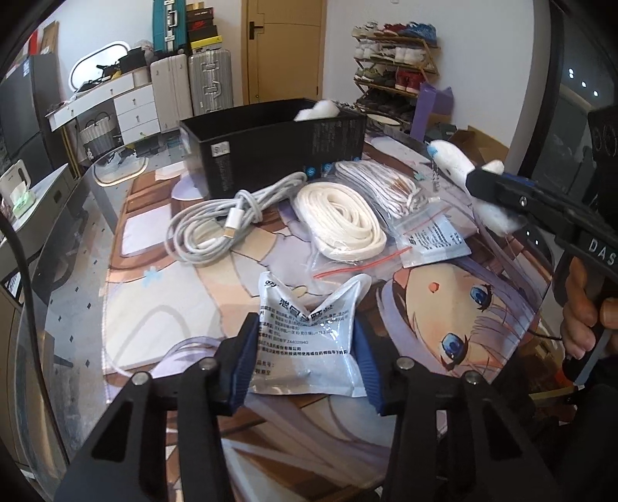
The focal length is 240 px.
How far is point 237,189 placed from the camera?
0.616 ft

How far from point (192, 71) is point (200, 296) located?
201.0 cm

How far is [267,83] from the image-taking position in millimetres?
2013

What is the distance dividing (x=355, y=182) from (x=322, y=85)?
2.858 meters

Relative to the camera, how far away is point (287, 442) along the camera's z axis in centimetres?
8.9

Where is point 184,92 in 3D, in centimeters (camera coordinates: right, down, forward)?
(-97.5, -129.5, 135.2)

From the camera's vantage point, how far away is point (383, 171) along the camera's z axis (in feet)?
0.705

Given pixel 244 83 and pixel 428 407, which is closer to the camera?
pixel 428 407

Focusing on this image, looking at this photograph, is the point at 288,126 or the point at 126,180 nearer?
the point at 288,126

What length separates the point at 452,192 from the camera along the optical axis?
0.266m

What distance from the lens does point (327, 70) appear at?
6.843 feet

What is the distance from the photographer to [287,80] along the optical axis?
2.082 m

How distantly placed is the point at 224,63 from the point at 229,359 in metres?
2.085

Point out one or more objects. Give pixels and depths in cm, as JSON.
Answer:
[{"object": "crinkly translucent plastic sachet", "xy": [309, 332], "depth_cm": 12.2}]

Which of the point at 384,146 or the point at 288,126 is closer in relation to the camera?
the point at 288,126

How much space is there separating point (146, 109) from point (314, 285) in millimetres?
2086

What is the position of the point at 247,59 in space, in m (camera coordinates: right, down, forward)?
(-0.609, -1.986, 1.711)

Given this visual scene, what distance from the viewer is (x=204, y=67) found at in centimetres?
126.9
